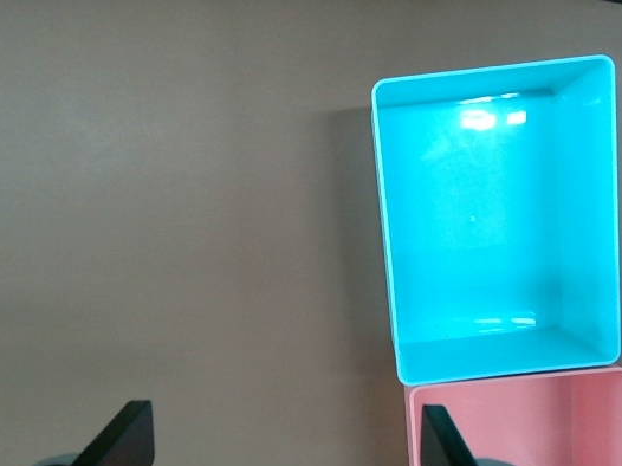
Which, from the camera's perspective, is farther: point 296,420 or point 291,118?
point 296,420

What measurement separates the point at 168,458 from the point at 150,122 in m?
0.437

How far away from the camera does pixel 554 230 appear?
561 millimetres

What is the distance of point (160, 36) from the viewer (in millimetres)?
550

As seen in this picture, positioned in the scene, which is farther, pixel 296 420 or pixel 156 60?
pixel 296 420

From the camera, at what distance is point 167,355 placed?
0.589 m

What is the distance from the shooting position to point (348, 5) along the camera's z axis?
54.1cm

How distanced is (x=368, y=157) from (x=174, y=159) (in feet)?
0.775

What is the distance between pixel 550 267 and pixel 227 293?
408 mm

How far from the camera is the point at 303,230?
56.9 centimetres

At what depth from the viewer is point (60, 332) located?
58.9 cm

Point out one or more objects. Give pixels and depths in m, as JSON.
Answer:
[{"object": "blue bin", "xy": [496, 234], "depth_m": 0.563}]

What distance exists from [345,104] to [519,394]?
43.2 centimetres

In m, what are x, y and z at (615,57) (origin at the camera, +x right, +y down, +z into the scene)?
(0.362, -0.209, 0.538)

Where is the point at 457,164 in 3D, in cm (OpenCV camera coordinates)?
(17.8, -8.3, 55.6)

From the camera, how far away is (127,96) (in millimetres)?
558

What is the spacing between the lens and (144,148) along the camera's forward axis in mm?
564
